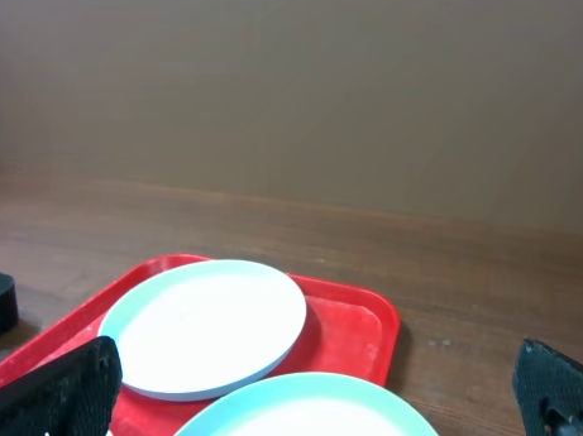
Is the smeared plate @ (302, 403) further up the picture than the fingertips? No
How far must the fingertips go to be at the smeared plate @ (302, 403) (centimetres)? 23.1 centimetres
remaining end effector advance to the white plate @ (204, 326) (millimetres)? 235 millimetres
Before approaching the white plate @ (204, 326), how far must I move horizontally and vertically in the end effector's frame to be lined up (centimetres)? Left 10.9 centimetres, down 19.4 centimetres
